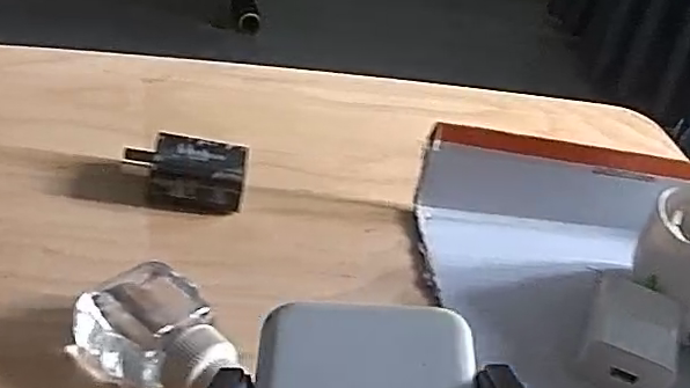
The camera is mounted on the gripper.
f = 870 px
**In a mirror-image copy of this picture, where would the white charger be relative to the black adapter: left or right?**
Left

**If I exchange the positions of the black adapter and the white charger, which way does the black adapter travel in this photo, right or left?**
Right

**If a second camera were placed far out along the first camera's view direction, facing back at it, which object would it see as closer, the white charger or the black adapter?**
The black adapter

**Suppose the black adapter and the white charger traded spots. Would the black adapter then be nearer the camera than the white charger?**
Yes

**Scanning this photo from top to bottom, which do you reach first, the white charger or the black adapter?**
The black adapter

